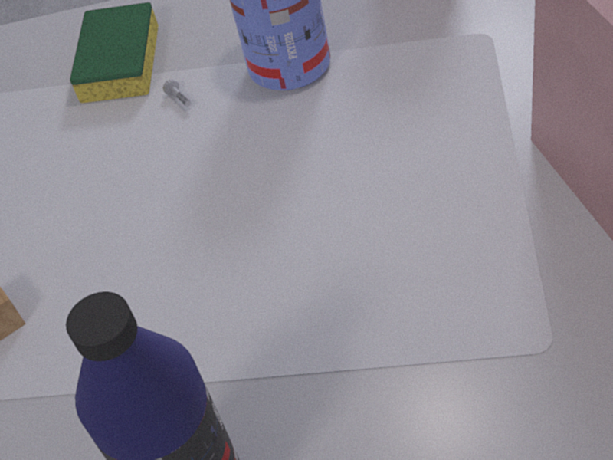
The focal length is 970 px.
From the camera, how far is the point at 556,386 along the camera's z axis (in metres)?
0.606

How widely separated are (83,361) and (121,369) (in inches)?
0.87

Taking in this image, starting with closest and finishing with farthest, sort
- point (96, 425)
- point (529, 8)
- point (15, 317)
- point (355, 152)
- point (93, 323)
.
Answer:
point (93, 323) → point (96, 425) → point (15, 317) → point (355, 152) → point (529, 8)

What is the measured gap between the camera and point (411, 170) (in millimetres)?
741

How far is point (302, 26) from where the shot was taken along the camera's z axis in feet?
2.527

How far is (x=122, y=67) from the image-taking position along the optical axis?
2.726 feet

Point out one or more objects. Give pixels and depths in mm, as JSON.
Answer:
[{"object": "bolt", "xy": [173, 90], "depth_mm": 829}, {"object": "sponge", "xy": [115, 53], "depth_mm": 845}, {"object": "bottle", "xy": [141, 389], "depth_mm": 457}]

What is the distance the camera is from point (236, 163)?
775 mm

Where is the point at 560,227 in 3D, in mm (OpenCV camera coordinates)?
(180, -2, 685)

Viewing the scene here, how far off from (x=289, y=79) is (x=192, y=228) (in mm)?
158

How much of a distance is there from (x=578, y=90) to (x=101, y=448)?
374mm

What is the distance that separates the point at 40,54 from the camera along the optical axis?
909 millimetres

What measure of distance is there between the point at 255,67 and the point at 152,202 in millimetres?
144

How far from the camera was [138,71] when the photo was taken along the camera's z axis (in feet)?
2.703

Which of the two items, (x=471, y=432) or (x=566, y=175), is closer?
(x=471, y=432)

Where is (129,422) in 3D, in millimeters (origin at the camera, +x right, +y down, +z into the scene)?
(-84, 92, 462)

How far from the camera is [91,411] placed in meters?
0.466

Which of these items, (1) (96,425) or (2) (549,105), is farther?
(2) (549,105)
